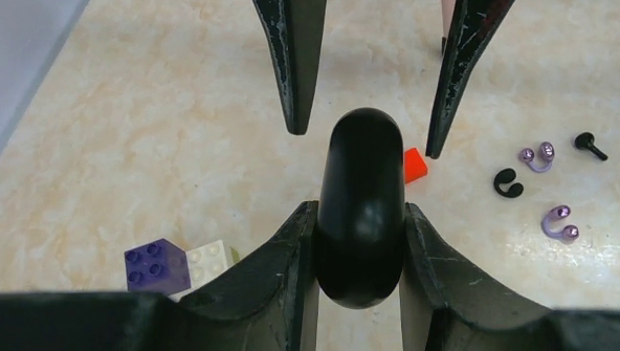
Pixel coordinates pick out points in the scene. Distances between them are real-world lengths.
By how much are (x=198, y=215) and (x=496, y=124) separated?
30.2 cm

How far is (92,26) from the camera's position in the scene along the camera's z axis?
0.61 m

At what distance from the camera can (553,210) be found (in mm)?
363

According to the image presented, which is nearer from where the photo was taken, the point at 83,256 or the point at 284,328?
the point at 284,328

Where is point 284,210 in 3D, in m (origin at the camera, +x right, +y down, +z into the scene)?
(-0.023, 0.032, 0.433)

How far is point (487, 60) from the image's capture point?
457 millimetres

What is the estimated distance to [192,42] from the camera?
55.8 centimetres

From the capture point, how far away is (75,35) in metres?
0.61

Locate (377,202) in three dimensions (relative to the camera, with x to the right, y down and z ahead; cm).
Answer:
(1.8, 0.7, 11.6)

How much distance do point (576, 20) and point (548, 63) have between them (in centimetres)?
7.0

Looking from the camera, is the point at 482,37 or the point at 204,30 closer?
the point at 482,37

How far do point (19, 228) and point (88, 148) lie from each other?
102 millimetres

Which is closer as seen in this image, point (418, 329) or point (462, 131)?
point (418, 329)

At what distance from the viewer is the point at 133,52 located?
571 millimetres

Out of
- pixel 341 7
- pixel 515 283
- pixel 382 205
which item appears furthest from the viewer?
pixel 341 7

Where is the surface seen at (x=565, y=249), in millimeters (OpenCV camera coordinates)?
(213, 63, 359)

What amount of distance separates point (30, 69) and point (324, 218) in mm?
610

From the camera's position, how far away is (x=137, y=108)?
0.53 m

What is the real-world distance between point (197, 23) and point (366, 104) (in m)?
0.25

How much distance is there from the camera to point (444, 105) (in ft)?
0.46

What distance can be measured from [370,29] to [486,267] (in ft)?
0.96

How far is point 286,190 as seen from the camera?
0.44 metres

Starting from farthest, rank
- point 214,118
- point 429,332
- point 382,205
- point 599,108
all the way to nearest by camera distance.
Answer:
point 214,118 > point 599,108 > point 382,205 > point 429,332
